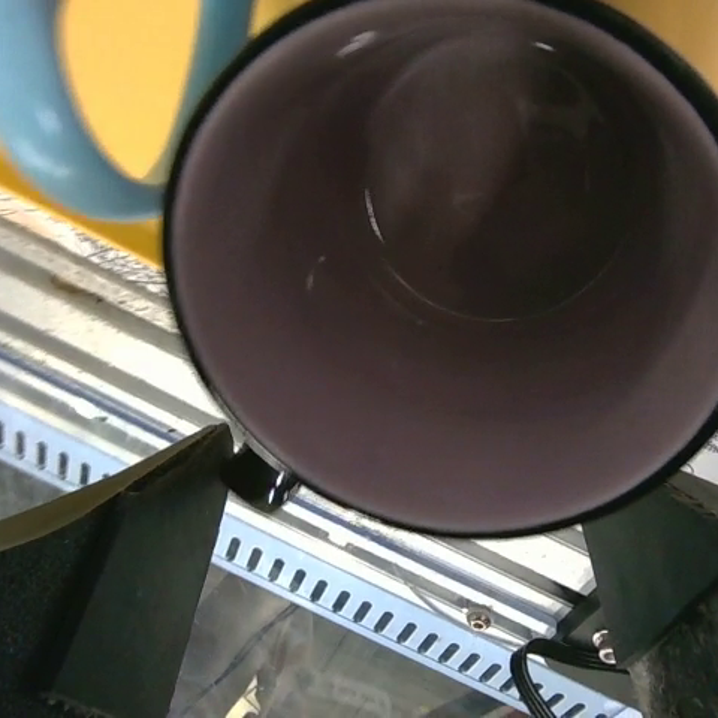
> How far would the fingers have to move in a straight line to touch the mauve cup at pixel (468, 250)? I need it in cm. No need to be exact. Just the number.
5
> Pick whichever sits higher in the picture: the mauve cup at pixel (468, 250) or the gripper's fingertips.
the mauve cup at pixel (468, 250)
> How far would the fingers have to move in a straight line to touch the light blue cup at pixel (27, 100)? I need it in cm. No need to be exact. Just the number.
10
